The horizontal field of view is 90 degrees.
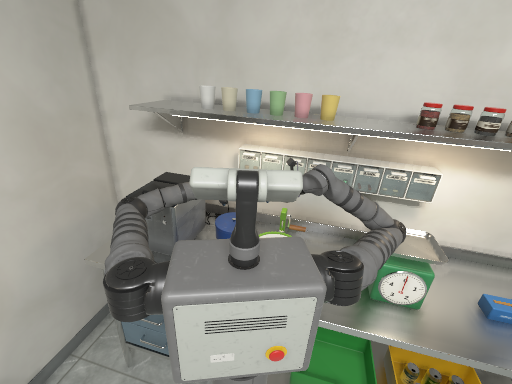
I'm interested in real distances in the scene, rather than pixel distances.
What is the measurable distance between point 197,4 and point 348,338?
190.2 centimetres

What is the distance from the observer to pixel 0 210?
1125mm

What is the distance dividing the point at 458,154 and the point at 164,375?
1.960 metres

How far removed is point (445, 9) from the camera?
3.145ft

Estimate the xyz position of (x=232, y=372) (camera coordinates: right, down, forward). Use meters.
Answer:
(-0.052, 0.399, 0.565)

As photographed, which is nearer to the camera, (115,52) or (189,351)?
(189,351)

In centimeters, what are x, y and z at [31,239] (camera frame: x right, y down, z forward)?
(-111.9, 23.7, 127.2)

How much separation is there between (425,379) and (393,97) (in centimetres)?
140.8

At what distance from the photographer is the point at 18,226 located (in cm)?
120.5

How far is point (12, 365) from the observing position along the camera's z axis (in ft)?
4.200

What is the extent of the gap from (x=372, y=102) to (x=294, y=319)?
101.4 cm

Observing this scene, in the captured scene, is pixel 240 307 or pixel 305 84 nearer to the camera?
pixel 240 307

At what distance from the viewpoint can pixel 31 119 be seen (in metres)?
1.187

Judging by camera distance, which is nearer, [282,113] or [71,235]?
[282,113]

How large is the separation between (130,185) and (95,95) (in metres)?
0.573

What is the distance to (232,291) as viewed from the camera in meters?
0.471

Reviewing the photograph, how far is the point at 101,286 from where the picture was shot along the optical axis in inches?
70.02

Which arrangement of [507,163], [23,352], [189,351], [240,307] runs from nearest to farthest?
[240,307], [189,351], [507,163], [23,352]

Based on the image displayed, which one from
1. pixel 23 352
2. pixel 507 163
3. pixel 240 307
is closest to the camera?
pixel 240 307

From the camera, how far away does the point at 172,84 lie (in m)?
1.352

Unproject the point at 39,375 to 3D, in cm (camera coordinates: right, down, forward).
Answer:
(-120.4, 102.1, 142.0)

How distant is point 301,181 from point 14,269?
4.881ft

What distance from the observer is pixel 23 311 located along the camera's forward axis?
1.290 metres
